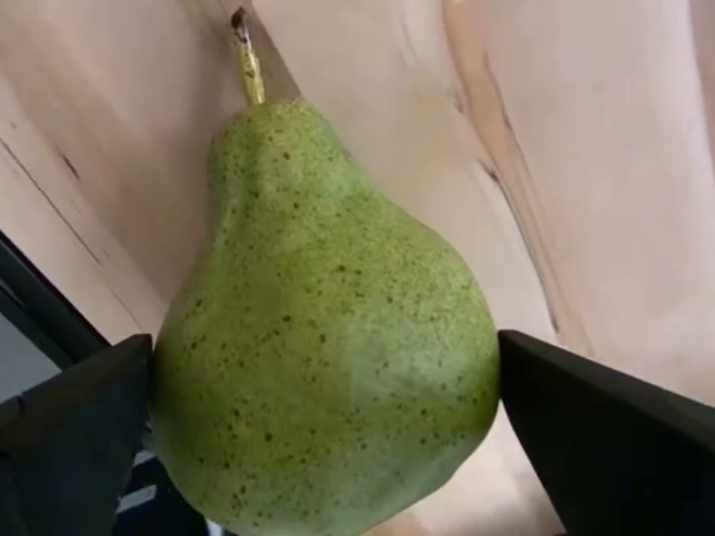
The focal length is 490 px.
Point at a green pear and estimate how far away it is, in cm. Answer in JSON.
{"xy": [319, 328], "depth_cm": 8.3}
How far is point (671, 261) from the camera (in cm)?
13.6
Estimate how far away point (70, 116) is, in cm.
12.2
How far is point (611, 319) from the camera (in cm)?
14.6
